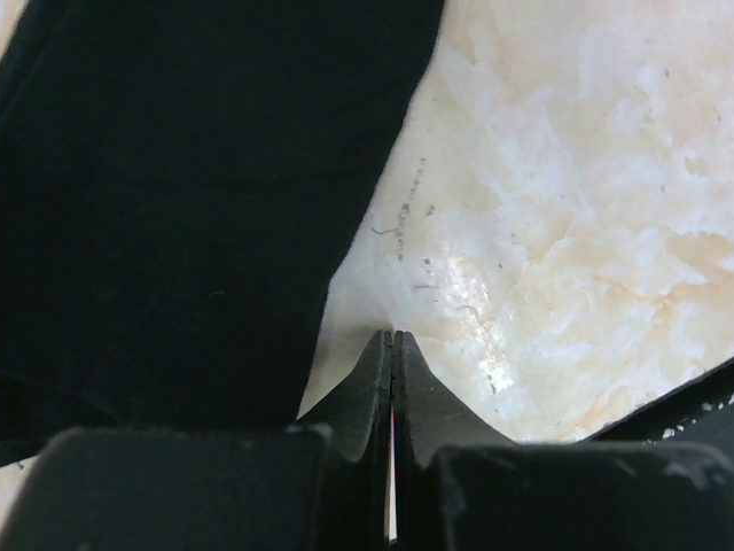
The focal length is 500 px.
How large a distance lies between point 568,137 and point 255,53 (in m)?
0.102

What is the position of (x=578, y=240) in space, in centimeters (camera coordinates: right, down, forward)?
(7.2, -1.2, 16.4)

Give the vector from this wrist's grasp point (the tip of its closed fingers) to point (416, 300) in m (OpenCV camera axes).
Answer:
(0.008, -0.012, 0.007)

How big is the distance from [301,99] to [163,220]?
51 millimetres

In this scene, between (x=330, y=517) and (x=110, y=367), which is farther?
(x=110, y=367)

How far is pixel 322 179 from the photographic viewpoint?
0.145 meters

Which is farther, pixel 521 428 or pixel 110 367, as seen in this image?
pixel 521 428

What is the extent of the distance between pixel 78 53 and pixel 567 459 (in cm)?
14.6

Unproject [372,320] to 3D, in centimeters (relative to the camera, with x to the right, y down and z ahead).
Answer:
(0.2, 1.4, 15.4)

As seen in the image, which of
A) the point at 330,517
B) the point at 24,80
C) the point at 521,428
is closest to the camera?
the point at 330,517

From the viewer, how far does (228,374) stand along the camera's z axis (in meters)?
0.143

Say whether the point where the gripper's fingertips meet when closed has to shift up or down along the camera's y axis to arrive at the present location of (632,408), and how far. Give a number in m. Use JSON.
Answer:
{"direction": "down", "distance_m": 0.028}

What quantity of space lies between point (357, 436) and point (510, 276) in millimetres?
104

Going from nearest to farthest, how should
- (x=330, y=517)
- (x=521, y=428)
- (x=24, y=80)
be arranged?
1. (x=330, y=517)
2. (x=24, y=80)
3. (x=521, y=428)

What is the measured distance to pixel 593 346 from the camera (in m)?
0.167

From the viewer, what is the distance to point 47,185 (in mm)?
129

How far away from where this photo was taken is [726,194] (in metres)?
0.173

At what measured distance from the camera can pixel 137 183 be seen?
0.135 m

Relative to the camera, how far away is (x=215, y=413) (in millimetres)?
143

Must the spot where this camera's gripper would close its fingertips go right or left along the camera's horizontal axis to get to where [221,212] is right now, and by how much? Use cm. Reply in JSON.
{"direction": "left", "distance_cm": 4.8}

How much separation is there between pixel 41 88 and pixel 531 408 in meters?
0.169

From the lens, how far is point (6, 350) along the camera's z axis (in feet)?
0.420

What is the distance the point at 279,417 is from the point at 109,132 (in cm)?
9.1

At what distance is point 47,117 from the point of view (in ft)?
0.417

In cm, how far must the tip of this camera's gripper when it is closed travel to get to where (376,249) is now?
2.8

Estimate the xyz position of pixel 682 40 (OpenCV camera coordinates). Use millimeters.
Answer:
(110, -82, 166)

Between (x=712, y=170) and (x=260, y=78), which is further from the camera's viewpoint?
(x=712, y=170)
